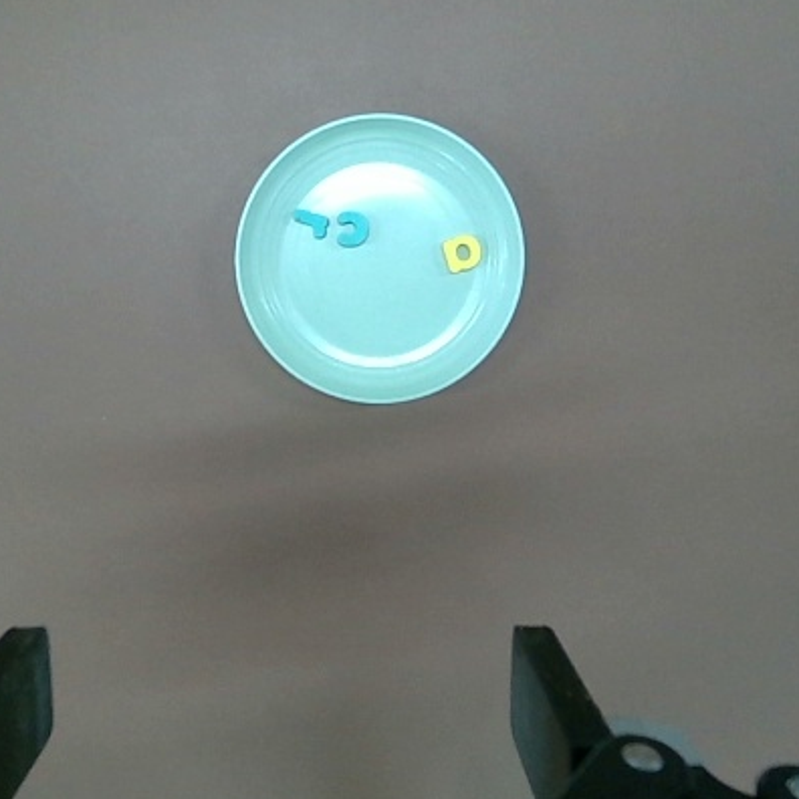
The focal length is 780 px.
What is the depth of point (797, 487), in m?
0.583
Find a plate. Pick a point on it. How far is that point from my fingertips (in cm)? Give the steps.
Where the fingertips would meet: pixel (284, 643), depth ≈ 16.4 cm
Plate: pixel (368, 329), depth ≈ 55.9 cm
Ahead = object depth - fingertip depth = 55.9 - 16.4 = 39.5 cm
Right of the fingertips ≈ 3.5 cm
Down from the fingertips ≈ -7.5 cm
Distance = √(ahead² + right² + down²) = √(39.5² + 3.5² + (-7.5)²) = 40.4 cm
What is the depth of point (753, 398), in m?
0.574
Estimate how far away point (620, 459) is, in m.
0.579
